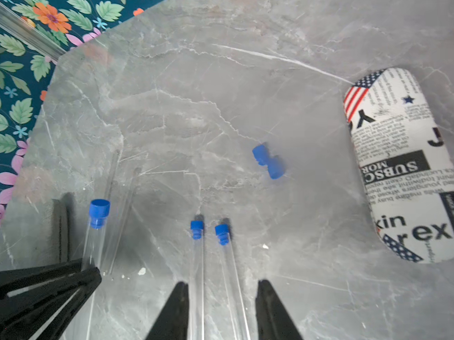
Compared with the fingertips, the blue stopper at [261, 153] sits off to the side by five centimetres to the right.
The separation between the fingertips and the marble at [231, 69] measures thirty-two centimetres.
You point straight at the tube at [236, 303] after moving two centimetres to the right and fifteen centimetres down.
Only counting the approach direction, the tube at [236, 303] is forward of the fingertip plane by nine centimetres.
